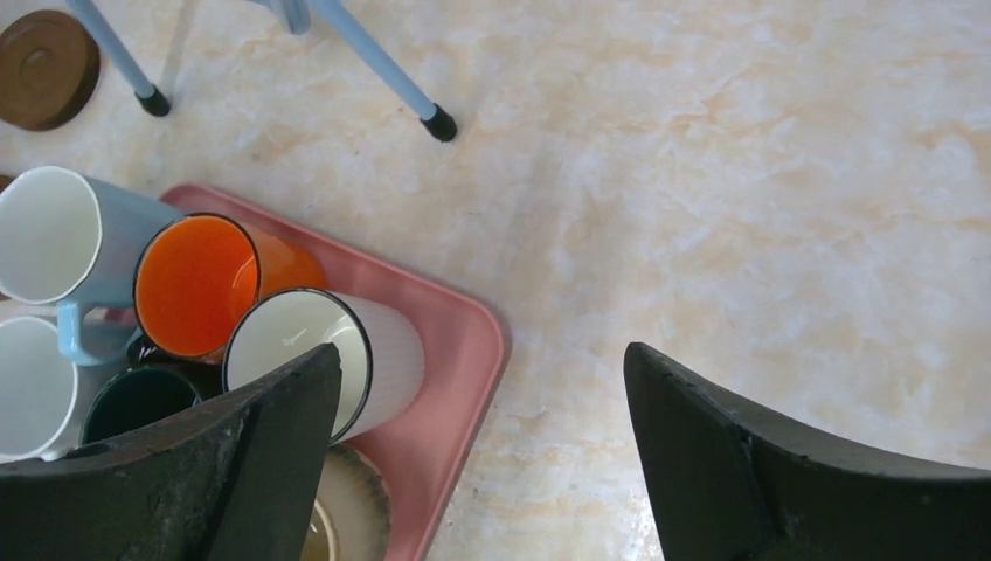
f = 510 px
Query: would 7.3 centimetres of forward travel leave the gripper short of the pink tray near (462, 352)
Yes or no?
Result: Yes
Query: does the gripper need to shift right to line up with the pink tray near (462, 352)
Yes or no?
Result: No
